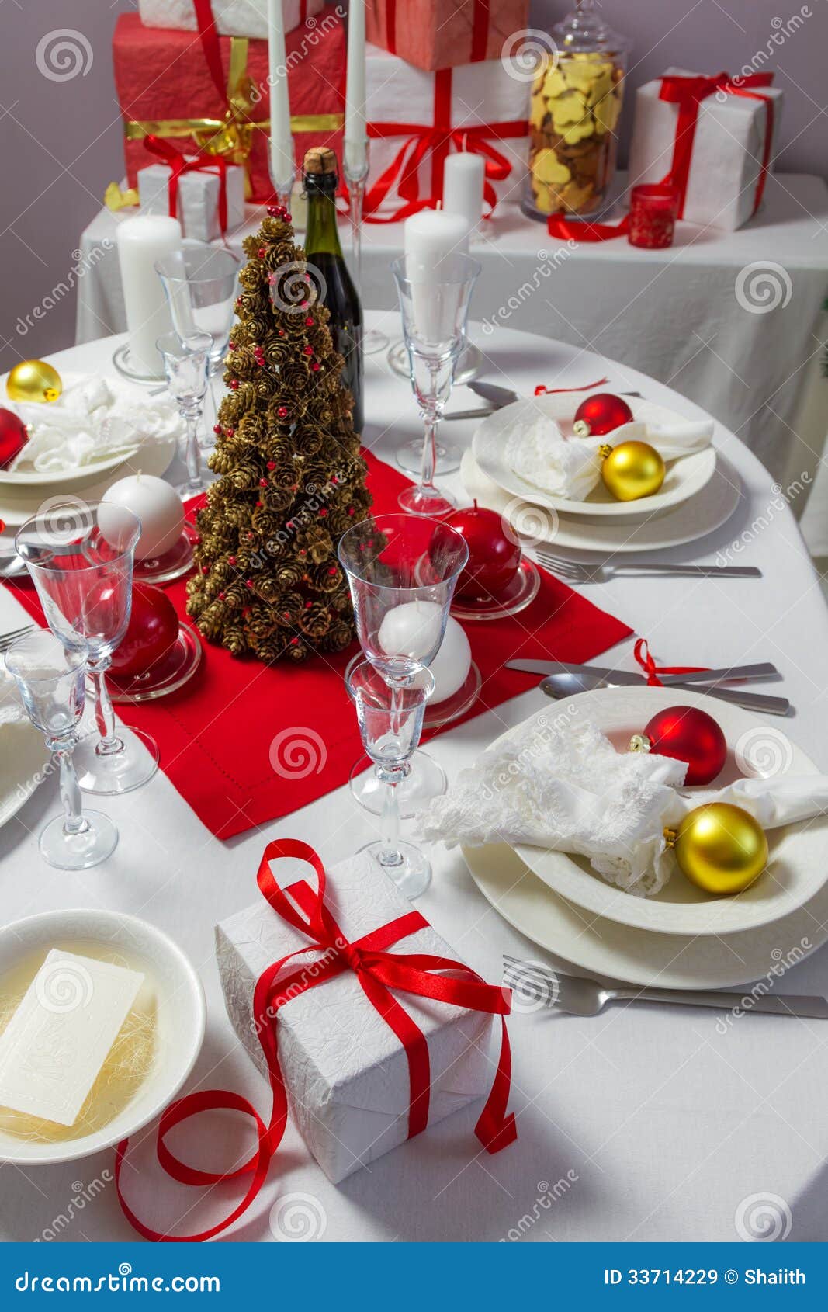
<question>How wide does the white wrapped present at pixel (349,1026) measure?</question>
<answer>That'd be about 13 cm.</answer>
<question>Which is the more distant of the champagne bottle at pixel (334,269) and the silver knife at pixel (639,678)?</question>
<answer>The champagne bottle is farther.</answer>
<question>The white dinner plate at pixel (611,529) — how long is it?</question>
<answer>I make the white dinner plate at pixel (611,529) about 23 cm.</answer>
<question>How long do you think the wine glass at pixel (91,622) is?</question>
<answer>It's 21 cm long.</answer>
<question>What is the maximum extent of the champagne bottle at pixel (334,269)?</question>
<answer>About 26 cm, I think.</answer>
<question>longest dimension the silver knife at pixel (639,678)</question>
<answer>I'd say 21 cm.</answer>
